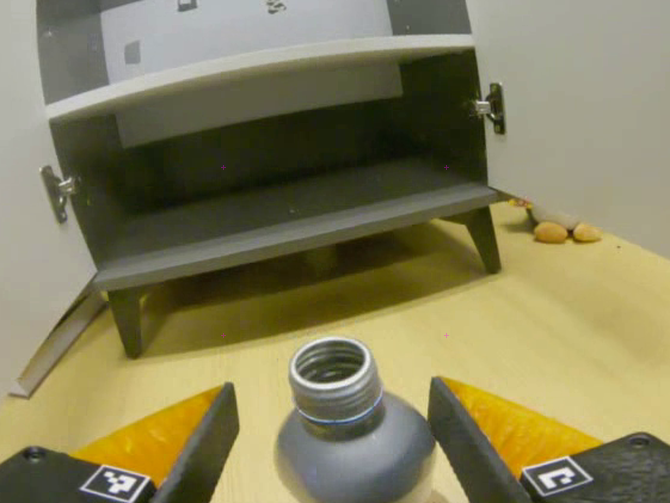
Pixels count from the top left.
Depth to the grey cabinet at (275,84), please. 0.519 m
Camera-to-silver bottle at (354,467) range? 0.109 m
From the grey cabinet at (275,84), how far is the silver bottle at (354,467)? 0.558 m
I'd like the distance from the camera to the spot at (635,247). 0.411 m
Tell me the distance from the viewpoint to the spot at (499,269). 0.433 m
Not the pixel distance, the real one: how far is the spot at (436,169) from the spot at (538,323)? 0.257 m
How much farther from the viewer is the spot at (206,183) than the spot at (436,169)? 0.085 m
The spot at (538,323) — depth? 0.339 m
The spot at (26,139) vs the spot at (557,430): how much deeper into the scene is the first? 0.133 m
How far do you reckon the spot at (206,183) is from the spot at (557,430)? 0.571 m
